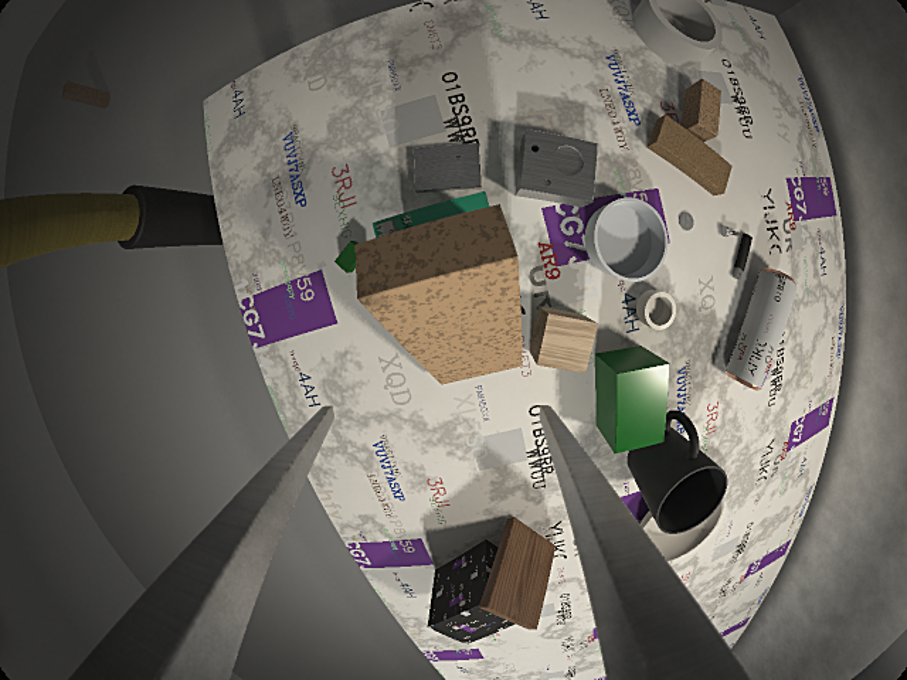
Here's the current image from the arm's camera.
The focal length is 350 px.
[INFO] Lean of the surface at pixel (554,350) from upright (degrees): 90°
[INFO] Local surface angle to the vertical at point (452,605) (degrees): 0°
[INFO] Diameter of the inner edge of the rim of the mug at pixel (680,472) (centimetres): 8.2 cm
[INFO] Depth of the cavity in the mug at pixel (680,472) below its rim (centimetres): 10.0 cm
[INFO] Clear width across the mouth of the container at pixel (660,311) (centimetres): 2.9 cm
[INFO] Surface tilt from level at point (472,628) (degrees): 0°
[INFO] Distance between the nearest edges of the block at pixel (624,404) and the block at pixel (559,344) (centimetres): 2.2 cm
